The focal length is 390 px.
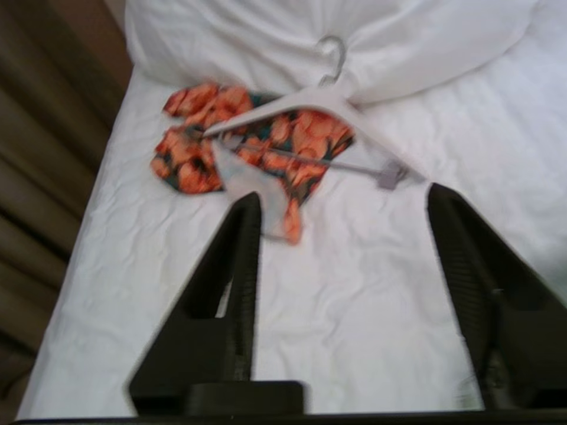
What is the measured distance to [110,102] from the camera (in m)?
1.79

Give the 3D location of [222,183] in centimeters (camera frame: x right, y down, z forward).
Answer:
(-11.0, -5.2, 71.5)

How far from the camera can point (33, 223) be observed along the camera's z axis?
4.377ft

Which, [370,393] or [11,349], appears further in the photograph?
[11,349]

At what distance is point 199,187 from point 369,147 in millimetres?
325

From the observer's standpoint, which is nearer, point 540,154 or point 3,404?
point 540,154

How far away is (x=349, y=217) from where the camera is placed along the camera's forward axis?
620 millimetres

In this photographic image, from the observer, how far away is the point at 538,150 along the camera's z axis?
1.895 feet

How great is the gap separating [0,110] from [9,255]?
19.47 inches

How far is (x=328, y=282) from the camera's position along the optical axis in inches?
22.23

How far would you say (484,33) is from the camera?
26.07 inches

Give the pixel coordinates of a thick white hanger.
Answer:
[310,103]

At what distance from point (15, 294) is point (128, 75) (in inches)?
39.89

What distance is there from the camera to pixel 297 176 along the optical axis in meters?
0.68

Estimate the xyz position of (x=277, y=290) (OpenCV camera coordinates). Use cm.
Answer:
(-0.8, 11.9, 58.1)

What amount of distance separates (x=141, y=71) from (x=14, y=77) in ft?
2.20

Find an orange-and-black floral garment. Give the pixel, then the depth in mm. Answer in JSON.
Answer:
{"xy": [240, 138], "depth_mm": 772}

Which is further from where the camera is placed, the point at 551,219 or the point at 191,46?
the point at 191,46

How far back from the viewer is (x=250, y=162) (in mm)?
720
